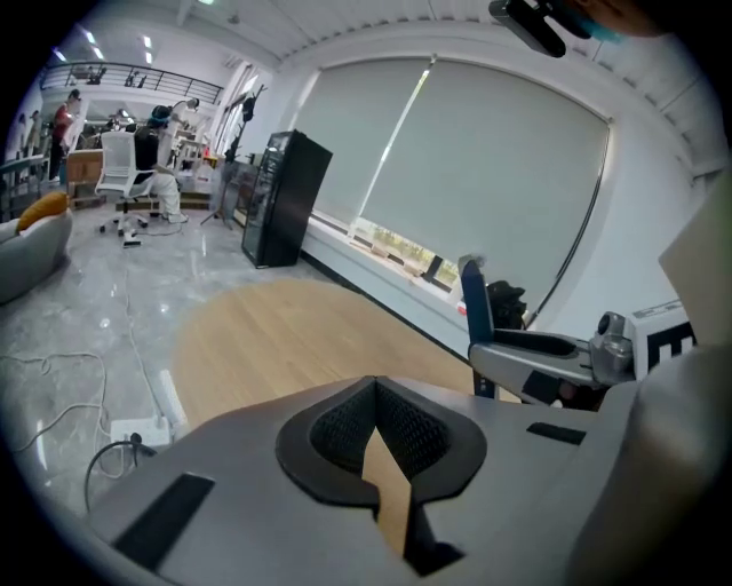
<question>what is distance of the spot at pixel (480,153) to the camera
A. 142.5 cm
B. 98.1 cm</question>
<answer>B. 98.1 cm</answer>
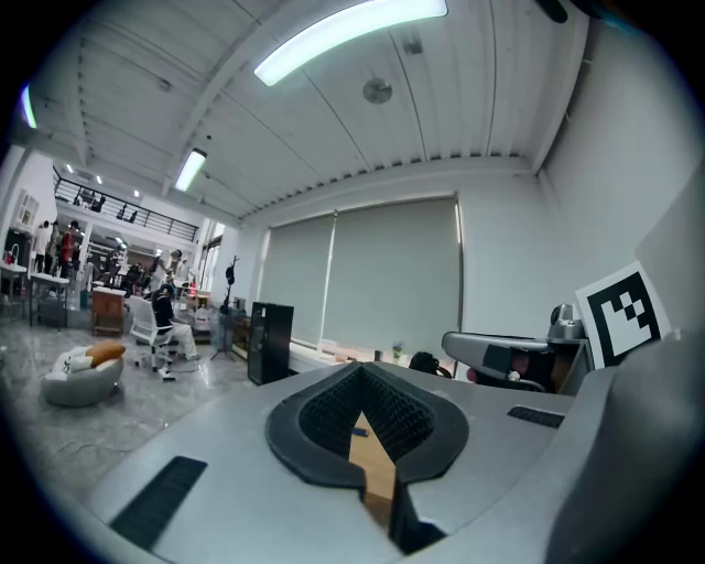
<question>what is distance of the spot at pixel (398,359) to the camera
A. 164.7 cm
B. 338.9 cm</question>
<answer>A. 164.7 cm</answer>
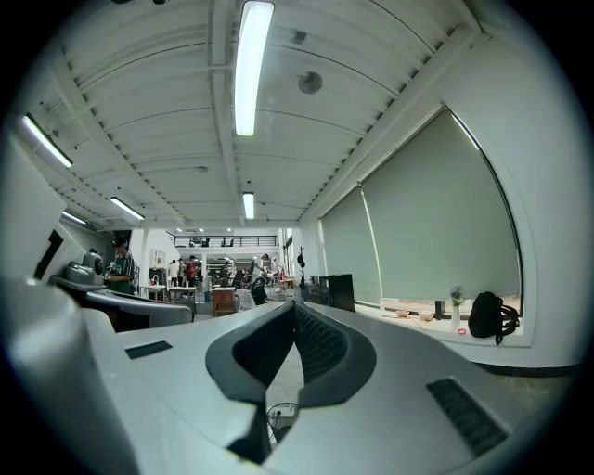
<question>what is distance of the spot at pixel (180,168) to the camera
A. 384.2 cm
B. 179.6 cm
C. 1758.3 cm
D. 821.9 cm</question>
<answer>B. 179.6 cm</answer>
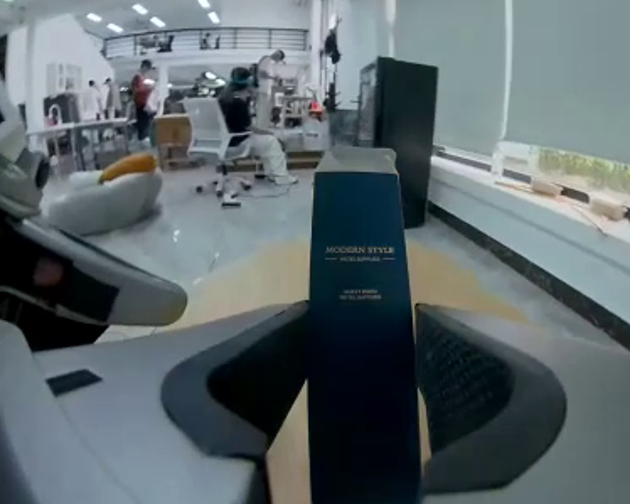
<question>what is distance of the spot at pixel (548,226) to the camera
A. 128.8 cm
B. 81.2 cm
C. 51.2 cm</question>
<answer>B. 81.2 cm</answer>
